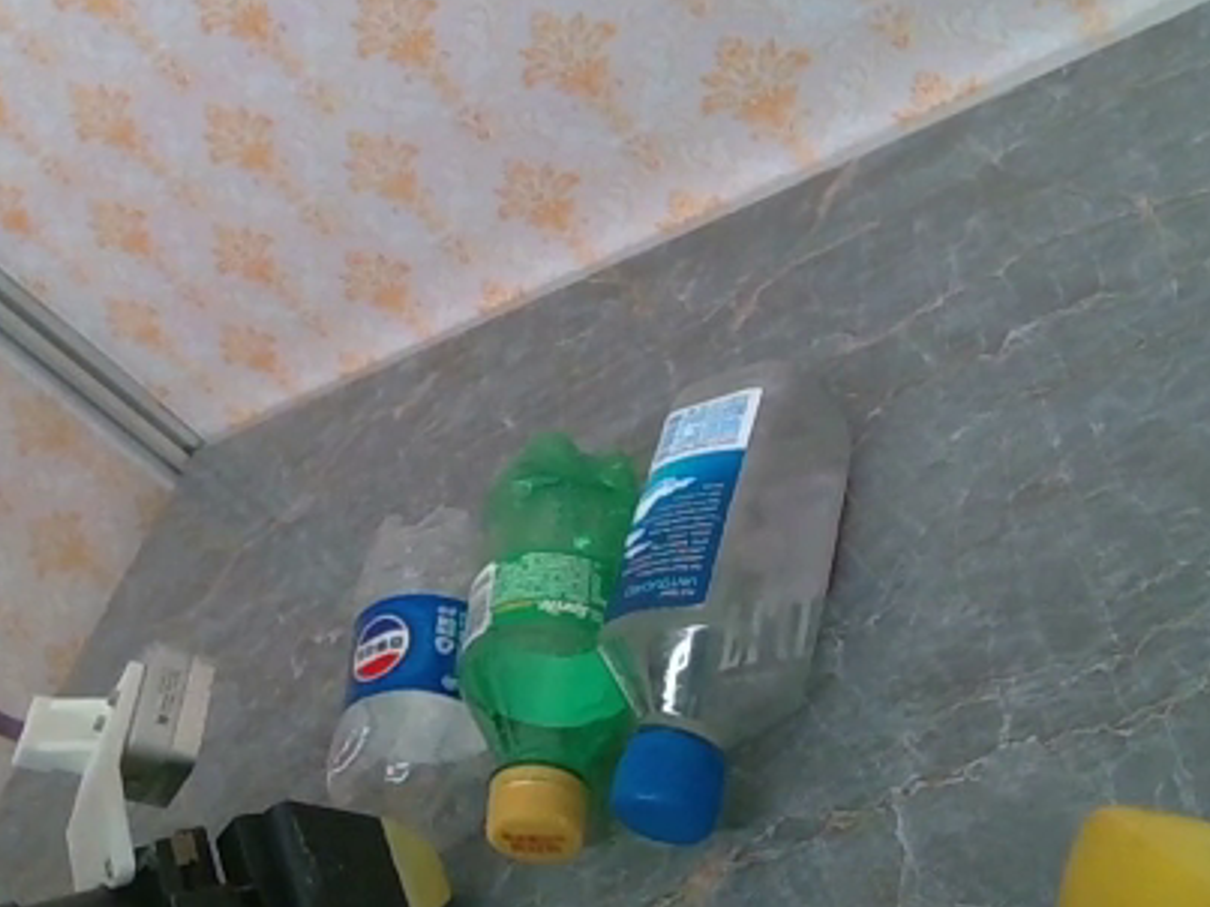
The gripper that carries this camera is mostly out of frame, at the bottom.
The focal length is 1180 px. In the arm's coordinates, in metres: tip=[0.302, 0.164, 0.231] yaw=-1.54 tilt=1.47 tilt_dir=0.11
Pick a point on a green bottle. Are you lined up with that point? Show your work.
Green bottle: pixel (550, 704)
Spot straight below the gripper: below the picture
Gap right in the picture ~ -0.112 m
Gap up in the picture ~ 0.205 m
Picture right, in the arm's axes = (cos(yaw), sin(yaw)) = (cos(-1.54), sin(-1.54)) = (0.031, -1.000)
Picture up, in the arm's axes = (-sin(yaw), cos(yaw)) = (1.000, 0.031)
Move = gap right * picture right + gap up * picture up = -0.112 * (0.031, -1.000) + 0.205 * (1.000, 0.031) = (0.202, 0.118) m
New position = tip + move = (0.302, 0.164) + (0.202, 0.118) = (0.504, 0.282) m
Length of the move = sqrt(0.202**2 + 0.118**2) = 0.234 m
Lined up (within 0.02 m)? 0.234 >= 0.02, so no
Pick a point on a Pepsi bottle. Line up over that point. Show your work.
Pepsi bottle: pixel (409, 749)
Spot straight below the gripper: below the picture
Gap right in the picture ~ -0.169 m
Gap up in the picture ~ 0.216 m
Picture right, in the arm's axes = (cos(yaw), sin(yaw)) = (cos(-1.54), sin(-1.54)) = (0.031, -1.000)
Picture up, in the arm's axes = (-sin(yaw), cos(yaw)) = (1.000, 0.031)
Move = gap right * picture right + gap up * picture up = -0.169 * (0.031, -1.000) + 0.216 * (1.000, 0.031) = (0.211, 0.176) m
New position = tip + move = (0.302, 0.164) + (0.211, 0.176) = (0.513, 0.340) m
Length of the move = sqrt(0.211**2 + 0.176**2) = 0.275 m
Lined up before moving (within 0.02 m)? 0.275 >= 0.02, so no
